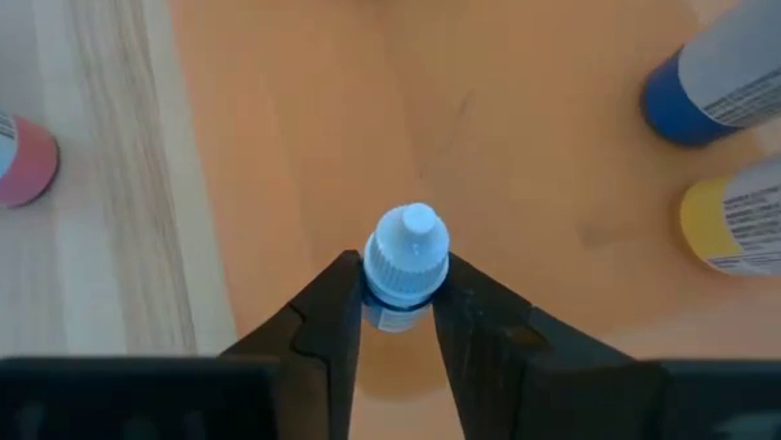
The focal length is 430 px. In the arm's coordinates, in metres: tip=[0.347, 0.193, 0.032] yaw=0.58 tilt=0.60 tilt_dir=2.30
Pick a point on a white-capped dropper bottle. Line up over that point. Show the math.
White-capped dropper bottle: at (407, 248)
Spot straight below the gripper: (404, 276)
Error right in the picture ~ 0.001 m
Error up in the picture ~ 0.004 m
Picture right, in the arm's axes = (cos(yaw), sin(yaw)) = (cos(0.58), sin(0.58)) = (0.836, 0.548)
Picture up, in the arm's axes = (-sin(yaw), cos(yaw)) = (-0.548, 0.836)
Move = error right * picture right + error up * picture up = 0.001 * (0.836, 0.548) + 0.004 * (-0.548, 0.836) = (-0.001, 0.004) m
Target = tip + move = (0.347, 0.193) + (-0.001, 0.004) = (0.346, 0.197) m
Length of the move = sqrt((-0.001)**2 + 0.004**2) = 0.004 m
Lined up before moving (within 0.02 m)? 0.004 < 0.02, so yes
